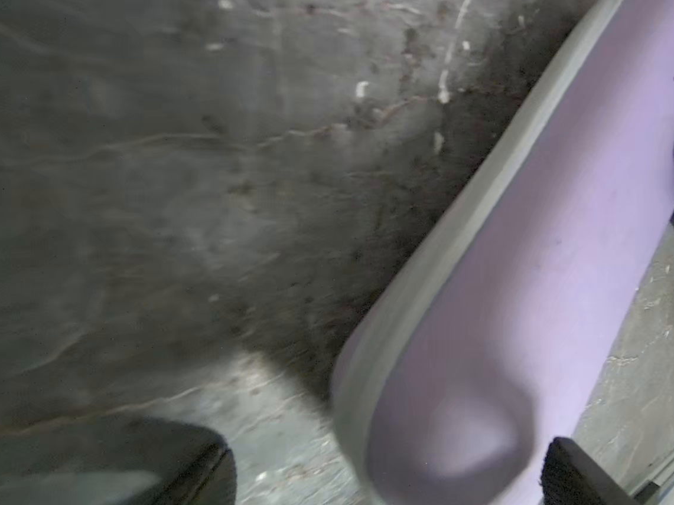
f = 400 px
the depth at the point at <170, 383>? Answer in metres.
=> Approximately 0.090 m
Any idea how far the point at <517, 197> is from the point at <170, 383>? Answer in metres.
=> Approximately 0.090 m
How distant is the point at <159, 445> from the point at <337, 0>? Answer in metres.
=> Approximately 0.098 m
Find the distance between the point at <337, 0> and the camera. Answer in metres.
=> Approximately 0.087 m
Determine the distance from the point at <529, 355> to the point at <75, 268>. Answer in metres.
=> Approximately 0.097 m
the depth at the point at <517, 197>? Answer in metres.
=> Approximately 0.096 m
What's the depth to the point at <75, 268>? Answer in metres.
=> Approximately 0.075 m
